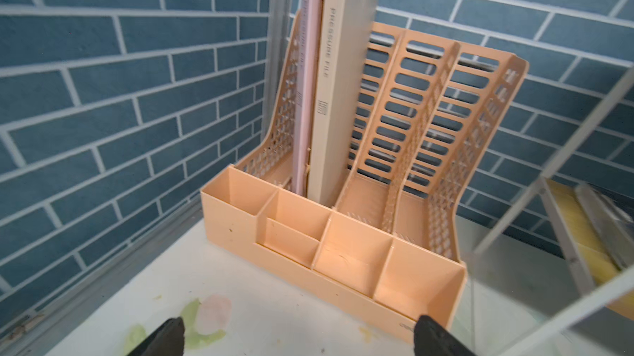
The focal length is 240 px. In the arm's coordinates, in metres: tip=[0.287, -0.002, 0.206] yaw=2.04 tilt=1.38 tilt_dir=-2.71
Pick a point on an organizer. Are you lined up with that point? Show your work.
Organizer: at (370, 252)
Where the gripper would land if it went straight down: below the image
Gap right in the image ~ 0.125 m
Gap up in the image ~ 0.151 m
Image right, in the arm's axes = (cos(yaw), sin(yaw)) = (cos(2.04), sin(2.04)) = (-0.452, 0.892)
Image up, in the arm's axes = (-sin(yaw), cos(yaw)) = (-0.892, -0.452)
Move = gap right * image right + gap up * image up = 0.125 * (-0.452, 0.892) + 0.151 * (-0.892, -0.452) = (-0.191, 0.043) m
New position = tip + move = (0.287, -0.002) + (-0.191, 0.043) = (0.096, 0.041) m
Length of the move = sqrt((-0.191)**2 + 0.043**2) = 0.196 m
Lined up (within 0.02 m)? 0.196 >= 0.02, so no
